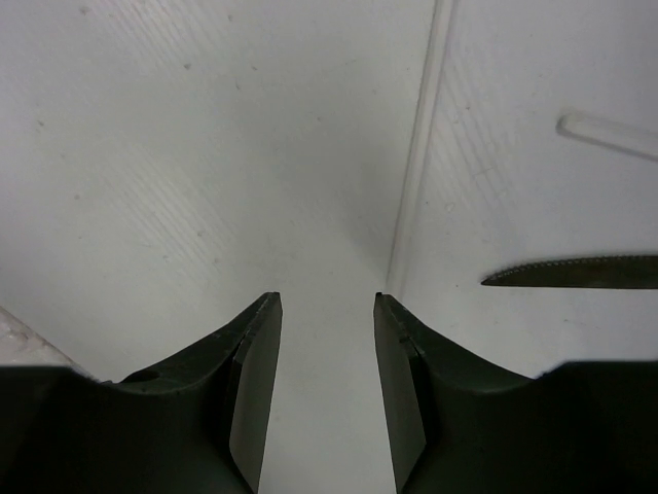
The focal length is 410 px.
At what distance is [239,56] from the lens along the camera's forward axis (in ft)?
0.487

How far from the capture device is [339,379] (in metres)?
0.254

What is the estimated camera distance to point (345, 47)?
0.144 m

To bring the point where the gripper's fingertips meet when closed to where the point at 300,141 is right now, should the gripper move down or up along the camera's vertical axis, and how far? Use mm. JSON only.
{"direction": "up", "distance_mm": 63}

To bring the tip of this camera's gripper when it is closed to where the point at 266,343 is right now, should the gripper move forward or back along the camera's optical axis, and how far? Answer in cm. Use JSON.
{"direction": "back", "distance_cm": 3.3}

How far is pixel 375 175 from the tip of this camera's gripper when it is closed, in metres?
0.059

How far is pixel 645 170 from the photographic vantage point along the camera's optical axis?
0.160m

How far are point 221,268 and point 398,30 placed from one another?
0.447ft

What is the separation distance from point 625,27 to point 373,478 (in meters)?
0.331

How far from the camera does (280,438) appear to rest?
0.302 meters

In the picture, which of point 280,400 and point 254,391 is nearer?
point 254,391

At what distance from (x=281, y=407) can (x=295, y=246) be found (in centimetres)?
13.8

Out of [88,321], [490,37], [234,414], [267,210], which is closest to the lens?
[234,414]

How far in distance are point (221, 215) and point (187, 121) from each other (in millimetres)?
45

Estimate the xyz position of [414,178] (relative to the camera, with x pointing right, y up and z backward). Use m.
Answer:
(0.038, 0.028, -0.171)

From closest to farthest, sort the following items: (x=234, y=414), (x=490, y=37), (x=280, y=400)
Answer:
(x=234, y=414), (x=490, y=37), (x=280, y=400)

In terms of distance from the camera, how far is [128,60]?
0.153 meters

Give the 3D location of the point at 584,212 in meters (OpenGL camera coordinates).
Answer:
(0.112, 0.014, -0.173)

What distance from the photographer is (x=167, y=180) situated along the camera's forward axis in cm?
18.2

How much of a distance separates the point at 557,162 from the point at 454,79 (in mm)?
55

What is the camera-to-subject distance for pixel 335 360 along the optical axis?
0.245 meters

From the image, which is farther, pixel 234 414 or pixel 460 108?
pixel 460 108

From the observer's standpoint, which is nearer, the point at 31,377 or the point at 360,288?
the point at 31,377

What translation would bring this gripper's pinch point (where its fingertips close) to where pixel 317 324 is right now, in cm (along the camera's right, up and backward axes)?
(-0.5, -2.4, -7.8)

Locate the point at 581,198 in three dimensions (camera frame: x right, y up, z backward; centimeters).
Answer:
(10.8, 2.0, -16.9)

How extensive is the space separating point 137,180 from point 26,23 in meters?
0.068

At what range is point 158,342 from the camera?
9.81 inches
